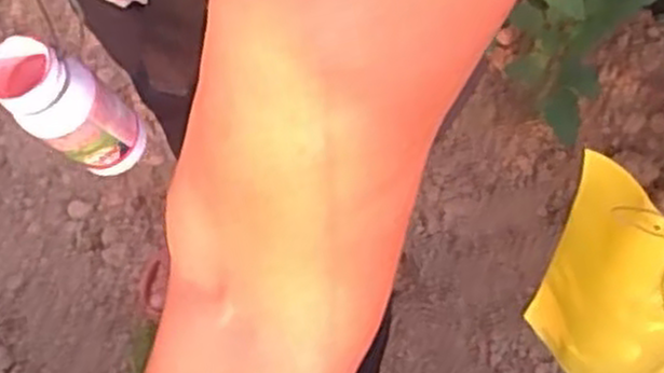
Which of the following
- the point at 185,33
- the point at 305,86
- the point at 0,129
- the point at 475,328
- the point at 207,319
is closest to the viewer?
the point at 305,86

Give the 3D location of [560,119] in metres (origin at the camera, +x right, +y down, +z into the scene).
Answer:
(0.319, -0.094, 1.144)

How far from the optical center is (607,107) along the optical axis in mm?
1199

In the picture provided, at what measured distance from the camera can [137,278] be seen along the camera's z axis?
1.194 metres

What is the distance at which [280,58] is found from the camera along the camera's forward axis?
22.3cm

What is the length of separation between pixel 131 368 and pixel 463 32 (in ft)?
3.260

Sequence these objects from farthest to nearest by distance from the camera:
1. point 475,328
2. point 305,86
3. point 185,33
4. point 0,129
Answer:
point 0,129
point 475,328
point 185,33
point 305,86

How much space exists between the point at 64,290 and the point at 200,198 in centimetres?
96.9

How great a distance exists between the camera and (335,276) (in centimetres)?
28.2

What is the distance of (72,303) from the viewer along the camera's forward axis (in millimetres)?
1175

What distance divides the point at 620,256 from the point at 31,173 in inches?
36.43

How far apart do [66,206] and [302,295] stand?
104.9 centimetres

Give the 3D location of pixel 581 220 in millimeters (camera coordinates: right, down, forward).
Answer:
(228, 31, 757)

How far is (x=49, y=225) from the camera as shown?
48.98 inches

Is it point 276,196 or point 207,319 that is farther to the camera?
point 207,319

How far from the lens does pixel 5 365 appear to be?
110.9 cm

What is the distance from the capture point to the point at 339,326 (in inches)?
11.52

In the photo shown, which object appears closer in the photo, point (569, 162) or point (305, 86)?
point (305, 86)

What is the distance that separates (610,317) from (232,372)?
0.528m

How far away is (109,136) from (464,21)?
0.944 ft

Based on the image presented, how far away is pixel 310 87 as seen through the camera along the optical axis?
22.6cm

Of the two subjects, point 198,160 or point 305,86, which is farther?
point 198,160

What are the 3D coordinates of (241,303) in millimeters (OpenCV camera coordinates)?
(-33, 42, 301)
